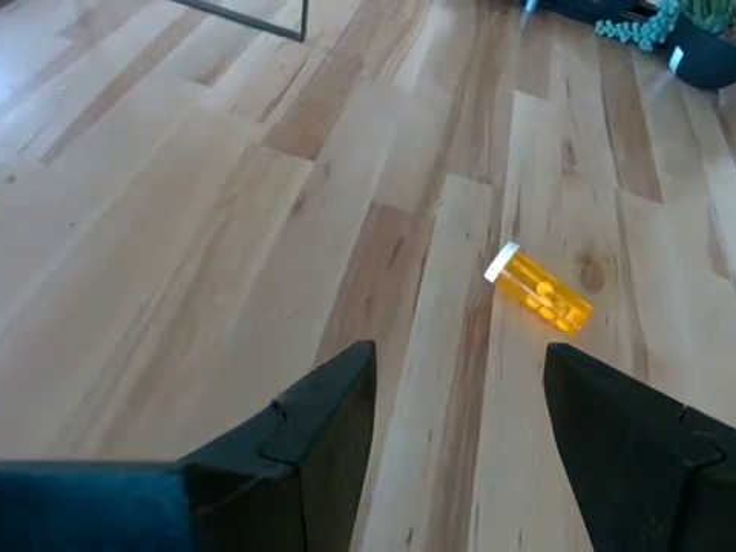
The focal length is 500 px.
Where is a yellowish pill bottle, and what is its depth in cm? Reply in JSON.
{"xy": [515, 273], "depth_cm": 29.9}
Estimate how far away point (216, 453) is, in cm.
6.1
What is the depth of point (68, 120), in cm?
30.6
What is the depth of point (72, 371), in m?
0.22
